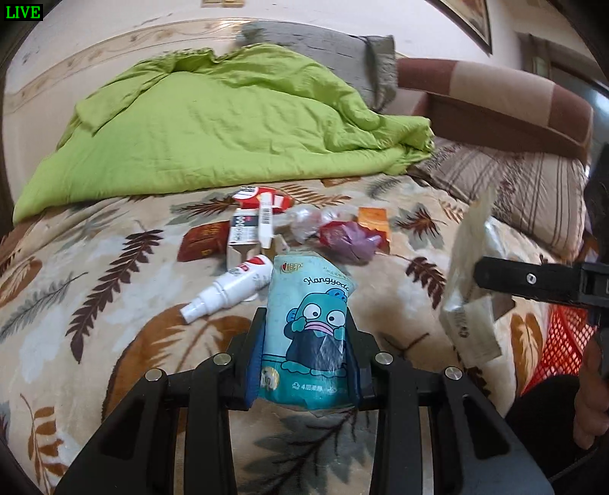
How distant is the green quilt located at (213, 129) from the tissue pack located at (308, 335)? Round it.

56 centimetres

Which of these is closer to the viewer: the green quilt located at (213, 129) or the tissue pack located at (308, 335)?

the tissue pack

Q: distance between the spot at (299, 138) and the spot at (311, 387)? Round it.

63 centimetres

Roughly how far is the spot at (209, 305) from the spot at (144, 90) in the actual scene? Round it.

63 centimetres

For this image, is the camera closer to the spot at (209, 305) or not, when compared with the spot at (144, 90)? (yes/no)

yes

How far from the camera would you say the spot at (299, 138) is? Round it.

59 centimetres

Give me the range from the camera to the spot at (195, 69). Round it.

56 centimetres

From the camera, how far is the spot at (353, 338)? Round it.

9 centimetres

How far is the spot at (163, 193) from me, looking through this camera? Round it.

42 centimetres

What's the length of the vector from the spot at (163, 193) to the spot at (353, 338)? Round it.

49 centimetres

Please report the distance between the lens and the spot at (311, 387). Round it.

8 centimetres

